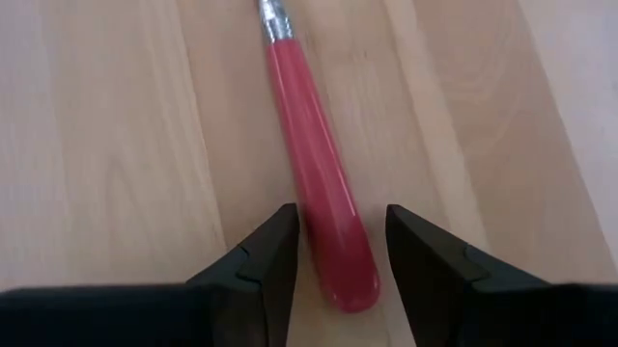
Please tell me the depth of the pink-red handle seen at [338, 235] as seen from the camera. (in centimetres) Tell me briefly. I'd say 10.2 cm.
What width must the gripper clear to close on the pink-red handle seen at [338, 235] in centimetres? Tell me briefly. About 1.6 cm, judging by the image.
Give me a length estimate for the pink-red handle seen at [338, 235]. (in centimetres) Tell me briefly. Approximately 9.7 cm.
